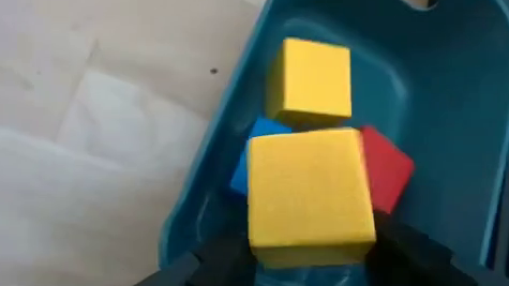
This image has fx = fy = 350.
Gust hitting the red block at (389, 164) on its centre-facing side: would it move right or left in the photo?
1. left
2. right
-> 2
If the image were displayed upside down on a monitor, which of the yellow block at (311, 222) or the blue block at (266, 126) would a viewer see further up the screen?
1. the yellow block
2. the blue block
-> 1
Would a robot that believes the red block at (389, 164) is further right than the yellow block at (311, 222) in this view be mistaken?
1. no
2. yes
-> 1
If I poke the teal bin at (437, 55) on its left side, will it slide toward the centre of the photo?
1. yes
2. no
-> 2
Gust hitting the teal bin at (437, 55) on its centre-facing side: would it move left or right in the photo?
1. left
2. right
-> 2
